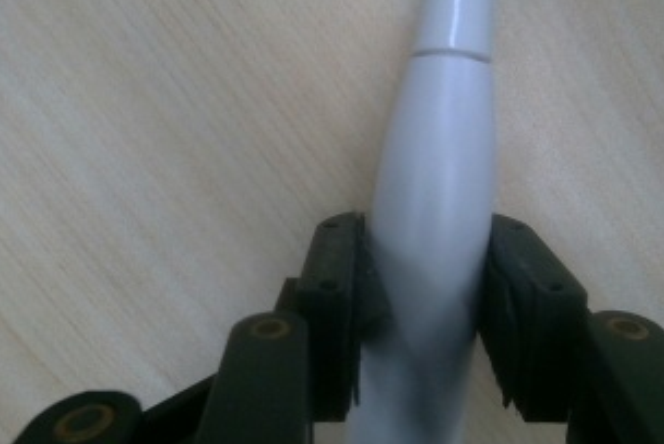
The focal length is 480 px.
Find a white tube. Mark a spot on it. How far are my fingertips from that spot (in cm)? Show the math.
Where the fingertips would meet: pixel (412, 255), depth ≈ 11.2 cm
White tube: pixel (435, 184), depth ≈ 8.1 cm
Forward = object depth − fingertip depth = 8.1 − 11.2 = -3.1 cm
Right of the fingertips ≈ 0.2 cm
Down from the fingertips ≈ -1.4 cm
Total distance = √(forward² + right² + down²) = √((-3.1)² + 0.2² + (-1.4)²) = 3.4 cm
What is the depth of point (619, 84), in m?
0.106
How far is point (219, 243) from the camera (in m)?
0.112
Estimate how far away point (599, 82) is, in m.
0.106
